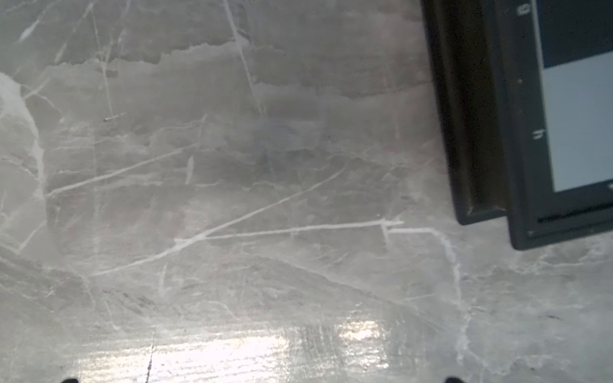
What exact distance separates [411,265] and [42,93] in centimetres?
17.4

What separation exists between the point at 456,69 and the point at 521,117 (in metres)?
0.036

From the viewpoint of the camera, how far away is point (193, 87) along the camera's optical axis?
0.480 feet

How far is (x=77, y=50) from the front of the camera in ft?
0.459

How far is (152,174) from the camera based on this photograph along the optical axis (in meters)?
0.149

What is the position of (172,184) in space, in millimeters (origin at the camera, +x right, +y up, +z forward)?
(-59, 3, 150)

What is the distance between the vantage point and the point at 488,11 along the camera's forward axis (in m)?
0.117

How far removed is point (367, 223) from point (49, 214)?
0.463 feet

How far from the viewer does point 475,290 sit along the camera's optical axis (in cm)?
16.9

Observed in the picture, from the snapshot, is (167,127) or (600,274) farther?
(600,274)

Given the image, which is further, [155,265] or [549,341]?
[549,341]

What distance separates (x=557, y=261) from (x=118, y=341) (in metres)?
0.199

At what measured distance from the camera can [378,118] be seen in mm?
155

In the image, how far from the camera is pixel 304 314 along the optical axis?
6.42 inches

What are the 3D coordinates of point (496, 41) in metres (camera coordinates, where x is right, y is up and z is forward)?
(0.057, 0.042, 0.118)

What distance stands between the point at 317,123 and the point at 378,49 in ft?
0.120

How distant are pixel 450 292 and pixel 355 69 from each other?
0.328 ft

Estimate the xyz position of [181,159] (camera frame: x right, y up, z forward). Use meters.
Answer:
(-0.055, 0.013, 0.149)

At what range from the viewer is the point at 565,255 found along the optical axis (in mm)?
170

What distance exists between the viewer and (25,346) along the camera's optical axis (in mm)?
153

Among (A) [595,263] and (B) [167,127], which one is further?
(A) [595,263]
